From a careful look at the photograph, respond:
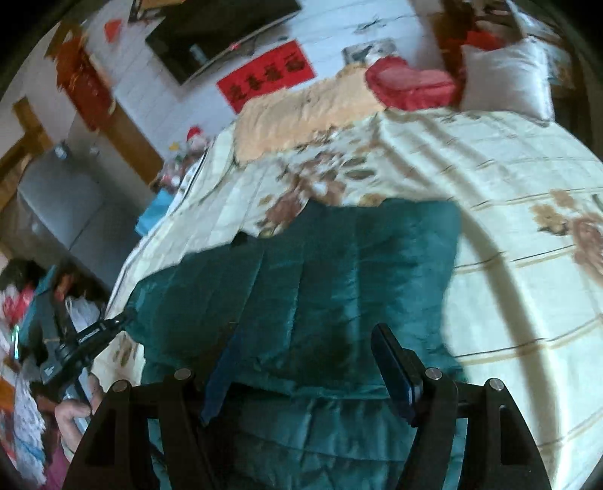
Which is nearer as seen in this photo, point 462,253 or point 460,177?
point 462,253

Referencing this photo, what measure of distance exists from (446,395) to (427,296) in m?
0.114

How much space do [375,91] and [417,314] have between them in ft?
2.928

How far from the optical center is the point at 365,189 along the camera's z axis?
35.8 cm

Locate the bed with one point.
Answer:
(508, 188)

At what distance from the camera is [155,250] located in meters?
0.693

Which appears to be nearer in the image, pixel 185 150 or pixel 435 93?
pixel 435 93

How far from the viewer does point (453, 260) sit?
0.572 feet

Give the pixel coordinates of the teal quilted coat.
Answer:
(301, 271)

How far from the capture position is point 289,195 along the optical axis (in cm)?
45.9

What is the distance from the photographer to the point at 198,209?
71.3 centimetres

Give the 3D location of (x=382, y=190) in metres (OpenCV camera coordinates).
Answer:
(0.122, -0.119, 0.332)

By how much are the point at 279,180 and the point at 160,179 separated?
1042mm

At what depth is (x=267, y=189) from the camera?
532 millimetres

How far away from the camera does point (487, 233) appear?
197 mm

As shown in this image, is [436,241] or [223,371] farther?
[436,241]

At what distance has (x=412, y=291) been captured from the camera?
0.531 feet

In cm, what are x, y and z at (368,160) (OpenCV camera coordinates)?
(12.9, -21.4, 41.6)

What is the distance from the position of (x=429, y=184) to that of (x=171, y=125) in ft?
4.920
